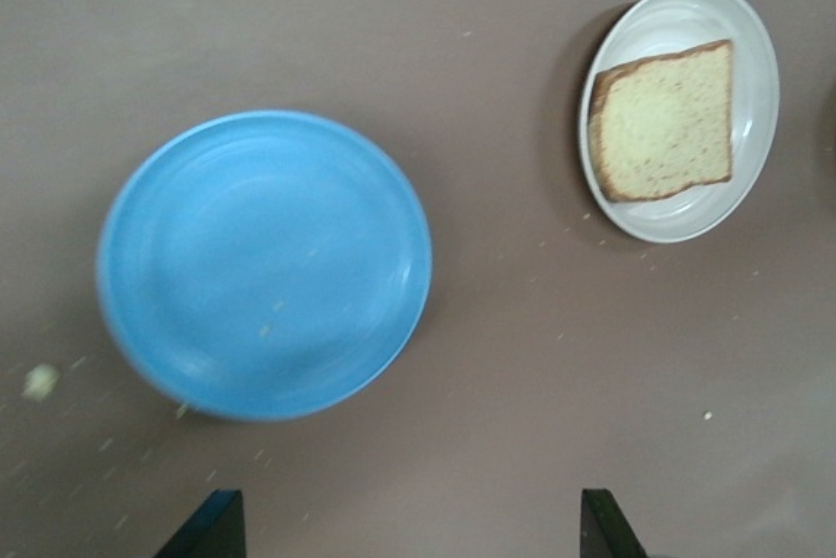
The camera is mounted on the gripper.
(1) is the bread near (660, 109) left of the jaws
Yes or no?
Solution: No
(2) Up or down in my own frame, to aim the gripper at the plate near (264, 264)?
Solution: Up
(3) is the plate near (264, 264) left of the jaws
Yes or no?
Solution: Yes
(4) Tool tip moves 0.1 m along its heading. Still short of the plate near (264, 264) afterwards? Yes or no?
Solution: Yes
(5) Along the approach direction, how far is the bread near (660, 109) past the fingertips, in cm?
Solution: 28.8 cm
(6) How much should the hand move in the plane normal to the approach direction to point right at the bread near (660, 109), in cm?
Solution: Right by 17.0 cm, up by 17.3 cm
